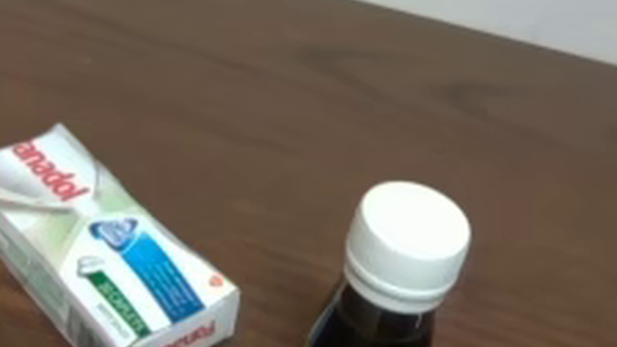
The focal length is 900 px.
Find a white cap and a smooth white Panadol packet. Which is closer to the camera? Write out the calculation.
White cap: at (411, 227), depth ~ 22.2 cm
Smooth white Panadol packet: at (136, 298), depth ~ 29.5 cm
Compare the depths: 22.2 < 29.5
Answer: white cap
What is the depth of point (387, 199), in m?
0.228
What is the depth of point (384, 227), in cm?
22.0
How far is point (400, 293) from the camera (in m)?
0.222
